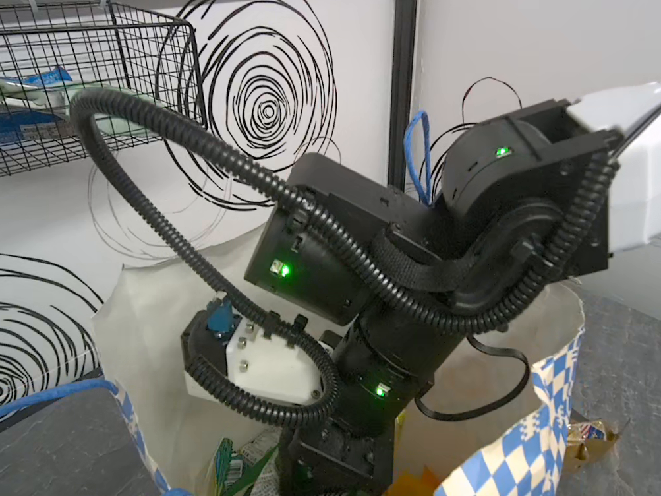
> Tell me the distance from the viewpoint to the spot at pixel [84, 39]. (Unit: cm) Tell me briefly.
The estimated depth of the spot at pixel [84, 39] from the camera is 49.4 centimeters.
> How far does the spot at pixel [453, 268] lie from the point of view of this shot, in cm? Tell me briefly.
Measured from the camera, the spot at pixel [453, 268] is 20.7 centimeters away.
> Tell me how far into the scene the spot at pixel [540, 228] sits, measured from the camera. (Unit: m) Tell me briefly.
Relative to the camera, the spot at pixel [540, 228] sits at a depth of 0.188 meters.
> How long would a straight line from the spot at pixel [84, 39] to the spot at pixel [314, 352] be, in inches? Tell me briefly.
Straight-line distance, the spot at pixel [84, 39] to the spot at pixel [314, 352]: 16.7 inches.
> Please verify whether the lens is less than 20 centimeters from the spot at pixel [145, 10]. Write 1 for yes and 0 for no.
0
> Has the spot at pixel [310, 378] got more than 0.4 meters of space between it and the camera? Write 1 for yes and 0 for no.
0
